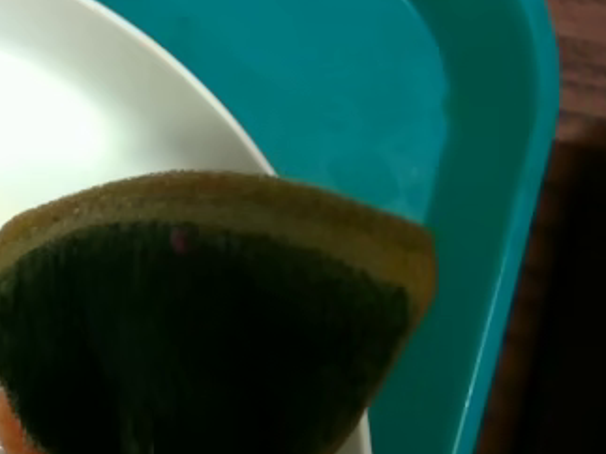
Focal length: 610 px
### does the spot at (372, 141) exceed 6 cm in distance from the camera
yes

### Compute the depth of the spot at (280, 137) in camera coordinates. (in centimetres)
About 12.6 cm.

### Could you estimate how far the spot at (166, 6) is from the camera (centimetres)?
Depth: 12.6 cm.

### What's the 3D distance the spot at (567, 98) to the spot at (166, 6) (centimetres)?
Somewhere around 8.9 cm.

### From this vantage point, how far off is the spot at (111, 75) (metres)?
It's roughly 0.112 m from the lens.

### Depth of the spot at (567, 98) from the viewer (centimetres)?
The spot at (567, 98) sits about 14.5 cm away.

